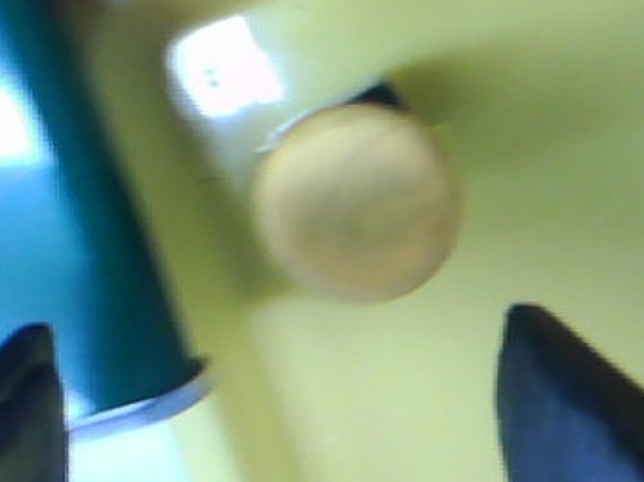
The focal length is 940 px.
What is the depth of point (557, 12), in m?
0.24
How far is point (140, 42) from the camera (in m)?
0.24
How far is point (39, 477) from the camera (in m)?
0.10
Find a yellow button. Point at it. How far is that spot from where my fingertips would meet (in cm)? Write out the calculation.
Where the fingertips would meet: at (294, 389), depth ≈ 11.7 cm
Yellow button: at (355, 197), depth ≈ 16.9 cm
Ahead = object depth − fingertip depth = 16.9 − 11.7 = 5.2 cm
Right of the fingertips ≈ 1.2 cm
Down from the fingertips ≈ -2.0 cm
Total distance = √(ahead² + right² + down²) = √(5.2² + 1.2² + (-2.0)²) = 5.7 cm
